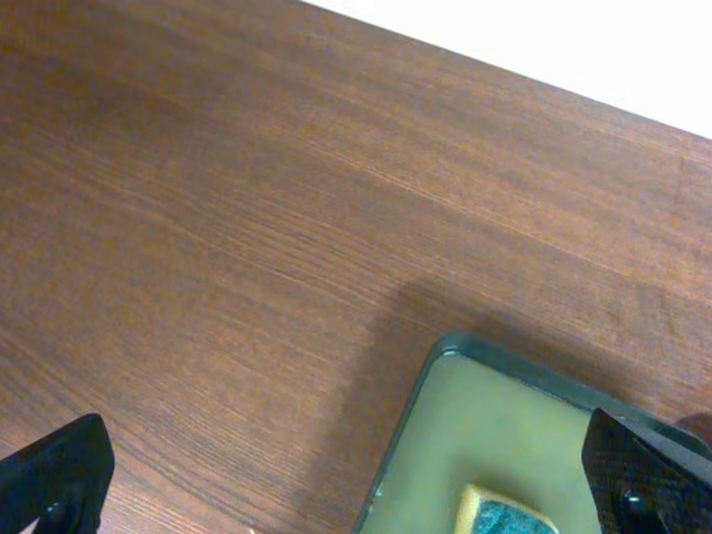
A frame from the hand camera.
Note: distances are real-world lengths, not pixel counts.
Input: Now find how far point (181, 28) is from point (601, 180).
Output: 39.7 cm
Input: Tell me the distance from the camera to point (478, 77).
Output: 42.7 cm
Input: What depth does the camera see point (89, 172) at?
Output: 39.5 cm
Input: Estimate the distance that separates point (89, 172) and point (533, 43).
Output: 38.0 cm
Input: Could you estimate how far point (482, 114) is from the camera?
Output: 41.4 cm
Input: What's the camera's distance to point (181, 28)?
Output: 44.5 cm
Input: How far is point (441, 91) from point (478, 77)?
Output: 3.7 cm
